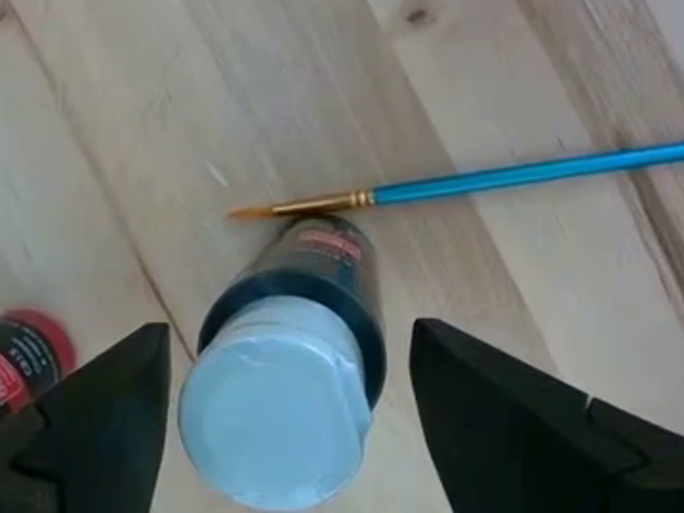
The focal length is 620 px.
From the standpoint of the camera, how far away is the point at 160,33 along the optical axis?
6.65 inches

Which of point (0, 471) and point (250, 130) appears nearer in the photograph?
point (0, 471)

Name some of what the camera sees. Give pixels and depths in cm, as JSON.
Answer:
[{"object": "thin blue brush", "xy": [593, 163], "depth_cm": 17.2}, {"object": "white cap", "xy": [277, 410], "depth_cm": 8.4}]

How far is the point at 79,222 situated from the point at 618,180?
15.3cm

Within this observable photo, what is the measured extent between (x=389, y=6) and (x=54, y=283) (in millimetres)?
129

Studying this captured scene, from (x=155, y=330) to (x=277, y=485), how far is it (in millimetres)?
30

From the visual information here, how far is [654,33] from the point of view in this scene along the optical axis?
0.167m

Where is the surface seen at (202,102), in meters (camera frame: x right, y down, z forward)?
(-0.040, -0.044, 0.173)

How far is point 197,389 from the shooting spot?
8.3 cm

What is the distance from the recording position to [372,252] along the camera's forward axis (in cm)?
17.3

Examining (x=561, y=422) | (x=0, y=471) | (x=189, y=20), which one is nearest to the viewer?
(x=0, y=471)

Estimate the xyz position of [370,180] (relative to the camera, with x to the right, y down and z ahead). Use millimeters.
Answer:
(7, -21, 176)

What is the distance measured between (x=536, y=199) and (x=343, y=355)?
4.24 inches

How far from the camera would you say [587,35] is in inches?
6.60

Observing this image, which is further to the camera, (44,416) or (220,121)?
(220,121)

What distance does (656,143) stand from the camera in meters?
0.173

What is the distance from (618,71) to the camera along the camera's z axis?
16.9cm

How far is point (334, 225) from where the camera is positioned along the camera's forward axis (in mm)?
164
